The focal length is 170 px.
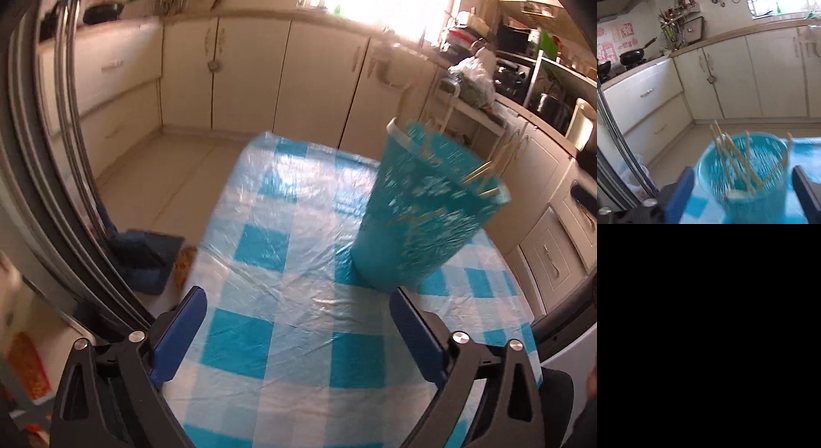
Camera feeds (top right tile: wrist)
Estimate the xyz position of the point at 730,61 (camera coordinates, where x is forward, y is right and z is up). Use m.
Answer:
(1.225, 0.154, 0.385)

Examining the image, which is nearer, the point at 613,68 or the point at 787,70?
the point at 787,70

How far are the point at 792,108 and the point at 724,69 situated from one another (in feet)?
1.973

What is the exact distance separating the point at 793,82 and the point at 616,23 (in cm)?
190.1

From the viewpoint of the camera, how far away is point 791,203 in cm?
27.1

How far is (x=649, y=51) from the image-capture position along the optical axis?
1900 millimetres

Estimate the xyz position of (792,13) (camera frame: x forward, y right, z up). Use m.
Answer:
(1.238, 0.724, 0.958)

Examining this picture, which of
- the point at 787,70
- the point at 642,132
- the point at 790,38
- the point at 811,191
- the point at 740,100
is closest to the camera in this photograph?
the point at 811,191

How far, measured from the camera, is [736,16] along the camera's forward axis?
1520 mm

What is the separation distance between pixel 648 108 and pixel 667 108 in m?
0.215

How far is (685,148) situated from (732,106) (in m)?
0.548

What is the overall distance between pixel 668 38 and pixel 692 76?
0.776 m

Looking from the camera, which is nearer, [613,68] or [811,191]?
[811,191]

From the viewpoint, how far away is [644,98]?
4.072ft

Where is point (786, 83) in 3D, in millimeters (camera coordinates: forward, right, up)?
(1075, 531, 208)

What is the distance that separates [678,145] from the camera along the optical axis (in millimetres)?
1533

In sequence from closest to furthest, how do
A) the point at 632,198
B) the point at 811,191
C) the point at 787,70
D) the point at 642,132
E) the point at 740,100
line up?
the point at 811,191
the point at 632,198
the point at 787,70
the point at 642,132
the point at 740,100

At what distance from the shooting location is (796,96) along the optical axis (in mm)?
1076

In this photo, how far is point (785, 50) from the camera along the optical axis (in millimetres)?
971

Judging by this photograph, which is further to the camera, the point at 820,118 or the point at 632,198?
the point at 820,118

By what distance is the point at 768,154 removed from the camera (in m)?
0.258

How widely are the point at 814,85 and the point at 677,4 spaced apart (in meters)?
1.734

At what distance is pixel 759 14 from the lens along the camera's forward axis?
1433 millimetres
